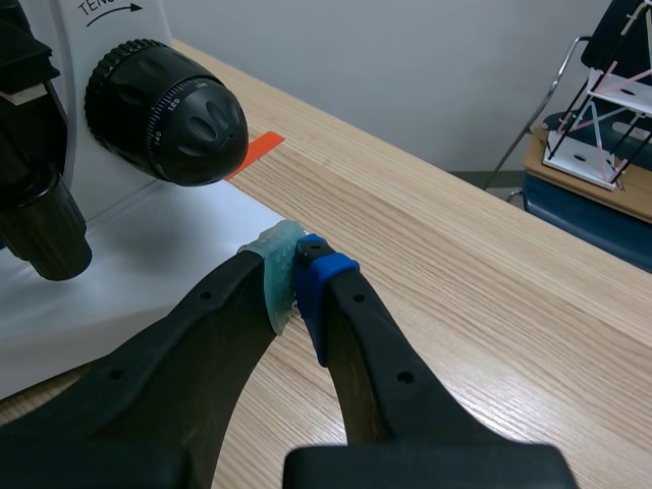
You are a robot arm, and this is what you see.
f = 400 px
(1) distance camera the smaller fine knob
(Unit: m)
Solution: 0.164
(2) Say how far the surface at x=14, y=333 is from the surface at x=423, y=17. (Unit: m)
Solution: 1.064
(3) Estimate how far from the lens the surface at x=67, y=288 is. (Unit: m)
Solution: 0.192
